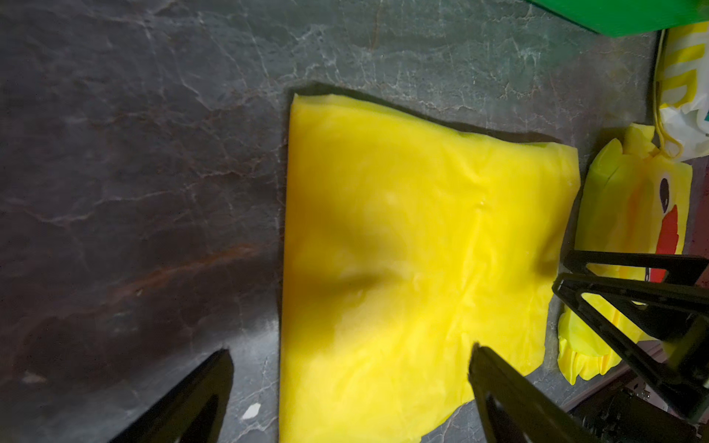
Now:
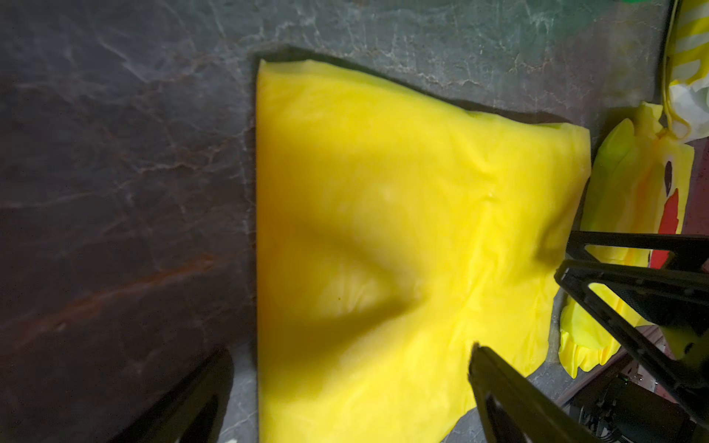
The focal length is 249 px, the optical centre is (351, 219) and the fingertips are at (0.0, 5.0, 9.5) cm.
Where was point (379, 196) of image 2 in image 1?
[384, 200]
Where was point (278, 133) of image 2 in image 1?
[305, 149]
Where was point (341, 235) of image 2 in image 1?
[353, 231]
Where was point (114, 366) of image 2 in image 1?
[173, 328]
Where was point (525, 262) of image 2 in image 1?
[516, 266]
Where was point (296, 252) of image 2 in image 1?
[316, 244]
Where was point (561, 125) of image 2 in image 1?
[547, 144]
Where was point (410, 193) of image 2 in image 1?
[410, 199]
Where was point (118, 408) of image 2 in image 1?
[173, 363]
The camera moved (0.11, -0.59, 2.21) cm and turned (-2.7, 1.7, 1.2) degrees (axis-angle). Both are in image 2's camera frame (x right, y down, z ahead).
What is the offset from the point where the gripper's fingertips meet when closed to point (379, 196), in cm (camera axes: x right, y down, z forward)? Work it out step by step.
In image 1: (384, 200)
Lens distortion: small
Corrected for the turn = (384, 200) rotated by (2.7, -1.7, -1.2) degrees = (376, 188)
Parallax in y = 188 - 196 = -8 px, too small to triangulate
Estimated depth: about 10.3 cm
Right of the camera = (x - centre x) * depth / focal length = (379 - 351) * 10.3 / 249 = 1.2 cm
Down from the camera = (y - centre y) * depth / focal length = (196 - 219) * 10.3 / 249 = -1.0 cm
From the fingertips = (right, down, depth) - fingertips = (1.2, -1.0, 10.3) - (0.0, 5.0, 9.5) = (1.2, -6.0, 0.8) cm
Between the fingers? no
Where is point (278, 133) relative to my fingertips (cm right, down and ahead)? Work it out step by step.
In image 1: (305, 149)
Lens distortion: small
Corrected for the turn = (305, 149) rotated by (2.7, -1.7, -1.2) degrees = (295, 137)
Parallax in x = 295 - 278 = 17 px
Pixels from centre = 295 - 351 = -56 px
Depth = (focal length * move right - pixels from centre * move ahead) / parallax = (249 * 0.11 - (-56) * 2.21) / 17 = (27.39 - (-123.76)) / 17 = 151.15 / 17 = 8.9 cm
Right of the camera: about -2.6 cm
Down from the camera: about -2.9 cm
From the fingertips = (right, down, depth) - fingertips = (-2.6, -2.9, 8.9) - (0.0, 5.0, 9.5) = (-2.6, -7.9, -0.6) cm
Between the fingers? no
